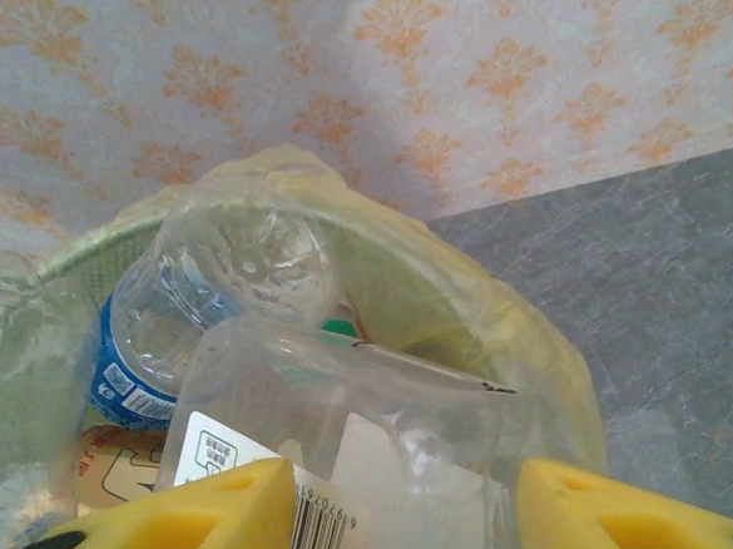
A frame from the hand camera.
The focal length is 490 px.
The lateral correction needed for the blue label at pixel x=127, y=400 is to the left.
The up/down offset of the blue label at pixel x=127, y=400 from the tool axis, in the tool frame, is 4.9 cm down.
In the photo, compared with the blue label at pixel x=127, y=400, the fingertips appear lower.
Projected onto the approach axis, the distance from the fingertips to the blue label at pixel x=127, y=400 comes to 8.7 cm.
